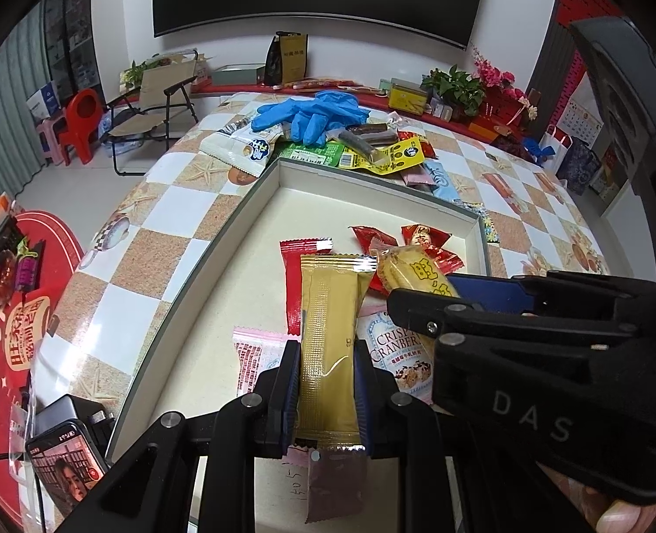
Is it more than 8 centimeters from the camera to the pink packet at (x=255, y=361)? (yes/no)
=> Yes
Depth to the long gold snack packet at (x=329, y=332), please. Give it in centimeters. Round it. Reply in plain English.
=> The long gold snack packet at (x=329, y=332) lies at roughly 11 centimeters from the camera.
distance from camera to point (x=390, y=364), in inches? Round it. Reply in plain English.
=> Seen from the camera, point (x=390, y=364) lies at a depth of 6 inches.
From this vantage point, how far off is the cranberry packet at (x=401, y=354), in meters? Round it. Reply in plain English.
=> In this image, the depth of the cranberry packet at (x=401, y=354) is roughly 0.15 meters.
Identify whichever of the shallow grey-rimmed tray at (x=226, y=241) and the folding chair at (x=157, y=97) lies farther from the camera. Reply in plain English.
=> In terms of distance to the camera, between the shallow grey-rimmed tray at (x=226, y=241) and the folding chair at (x=157, y=97) the larger belongs to the folding chair.
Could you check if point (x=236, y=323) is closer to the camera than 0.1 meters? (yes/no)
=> No
